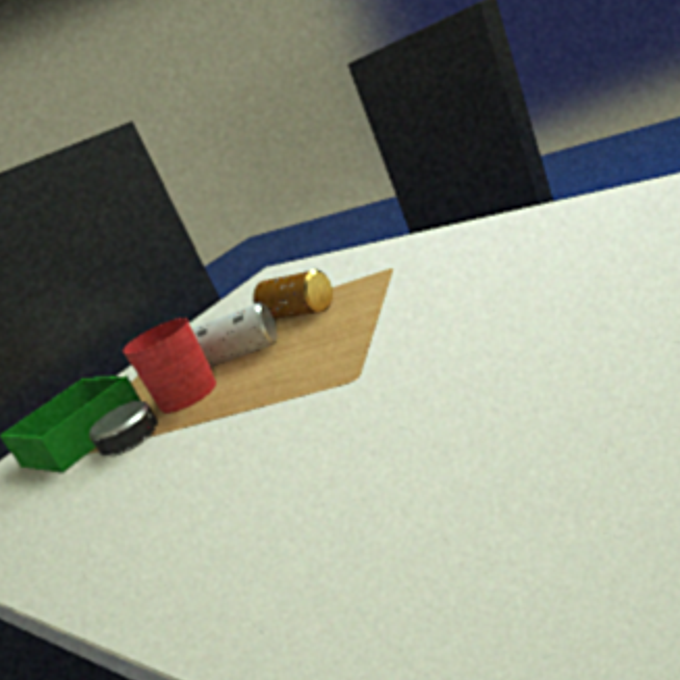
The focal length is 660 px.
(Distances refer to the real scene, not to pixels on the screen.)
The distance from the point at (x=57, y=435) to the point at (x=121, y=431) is 0.100 metres.
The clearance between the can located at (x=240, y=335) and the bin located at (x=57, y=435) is 0.093 metres.
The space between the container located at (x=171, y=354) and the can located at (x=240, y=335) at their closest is 0.013 metres.
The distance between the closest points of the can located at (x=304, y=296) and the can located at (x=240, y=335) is 0.035 metres.
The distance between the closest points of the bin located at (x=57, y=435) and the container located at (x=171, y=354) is 0.028 metres.
